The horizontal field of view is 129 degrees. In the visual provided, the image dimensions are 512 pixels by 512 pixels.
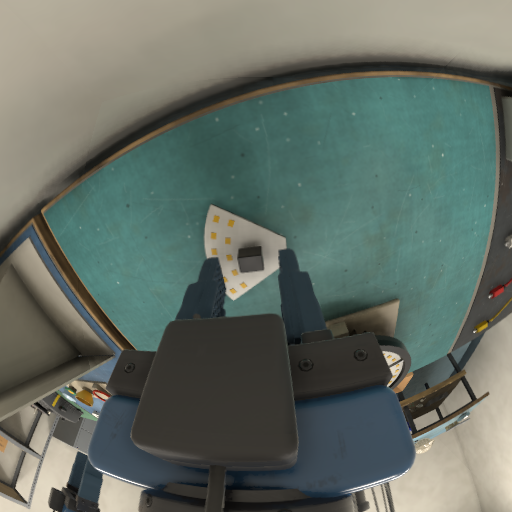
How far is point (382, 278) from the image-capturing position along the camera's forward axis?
0.193m

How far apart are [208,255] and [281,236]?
58mm

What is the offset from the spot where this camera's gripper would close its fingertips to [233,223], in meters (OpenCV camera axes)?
(-0.013, -0.033, 0.004)

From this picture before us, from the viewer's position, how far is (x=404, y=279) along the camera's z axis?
0.194 m

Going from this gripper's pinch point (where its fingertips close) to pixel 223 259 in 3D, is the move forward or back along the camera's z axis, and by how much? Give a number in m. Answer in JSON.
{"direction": "forward", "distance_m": 0.019}

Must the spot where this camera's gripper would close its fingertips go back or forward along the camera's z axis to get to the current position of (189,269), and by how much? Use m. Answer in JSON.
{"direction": "forward", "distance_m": 0.027}

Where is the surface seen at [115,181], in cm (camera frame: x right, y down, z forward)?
(-10.8, -5.7, 14.6)

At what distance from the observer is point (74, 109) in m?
0.061

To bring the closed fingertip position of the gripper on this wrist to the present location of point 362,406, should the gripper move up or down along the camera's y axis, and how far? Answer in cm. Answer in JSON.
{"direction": "down", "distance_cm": 3.0}

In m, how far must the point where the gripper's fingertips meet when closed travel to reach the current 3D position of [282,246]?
0.032

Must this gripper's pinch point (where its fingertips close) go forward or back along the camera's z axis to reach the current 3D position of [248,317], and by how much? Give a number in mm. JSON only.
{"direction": "back", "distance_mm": 103}

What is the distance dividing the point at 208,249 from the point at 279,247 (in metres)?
0.054

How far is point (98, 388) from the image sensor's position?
30.6 centimetres

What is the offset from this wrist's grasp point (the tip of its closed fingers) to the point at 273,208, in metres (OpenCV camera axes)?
(0.016, -0.044, 0.002)

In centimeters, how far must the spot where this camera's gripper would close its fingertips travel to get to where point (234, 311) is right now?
6.8

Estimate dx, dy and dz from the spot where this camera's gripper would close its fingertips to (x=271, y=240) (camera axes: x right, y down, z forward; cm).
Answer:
(1.5, -2.2, 1.2)

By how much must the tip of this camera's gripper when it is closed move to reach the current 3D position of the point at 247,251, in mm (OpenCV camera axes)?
(-3, -13, 8)

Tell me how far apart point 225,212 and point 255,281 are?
0.209 feet

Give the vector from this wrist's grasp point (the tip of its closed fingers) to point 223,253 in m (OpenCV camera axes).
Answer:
(-0.022, -0.012, 0.017)

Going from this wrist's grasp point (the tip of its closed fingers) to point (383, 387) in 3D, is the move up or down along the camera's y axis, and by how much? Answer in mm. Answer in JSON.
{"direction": "down", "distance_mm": 27}
